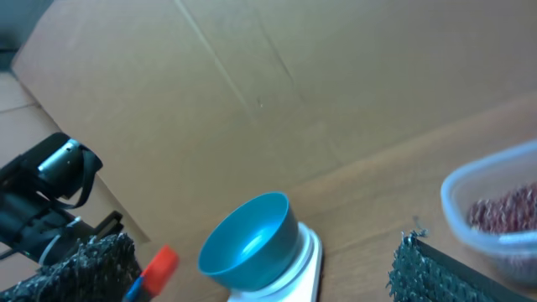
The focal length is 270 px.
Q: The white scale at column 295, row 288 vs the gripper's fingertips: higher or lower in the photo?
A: lower
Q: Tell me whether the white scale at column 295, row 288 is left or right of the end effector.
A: right
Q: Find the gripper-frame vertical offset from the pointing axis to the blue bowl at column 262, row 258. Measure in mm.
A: 197 millimetres down
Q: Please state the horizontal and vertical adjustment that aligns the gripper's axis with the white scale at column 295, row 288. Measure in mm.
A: 38 millimetres to the right; 247 millimetres down
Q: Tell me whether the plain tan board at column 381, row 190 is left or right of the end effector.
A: right
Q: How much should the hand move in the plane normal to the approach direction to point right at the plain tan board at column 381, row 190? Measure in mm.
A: 200 millimetres to the right; 191 millimetres down
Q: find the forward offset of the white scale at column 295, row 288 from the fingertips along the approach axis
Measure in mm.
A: 181 millimetres
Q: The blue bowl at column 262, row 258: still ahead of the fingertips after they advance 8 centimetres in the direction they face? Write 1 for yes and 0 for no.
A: 1
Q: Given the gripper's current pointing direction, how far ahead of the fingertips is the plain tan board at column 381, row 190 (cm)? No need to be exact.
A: 33 centimetres
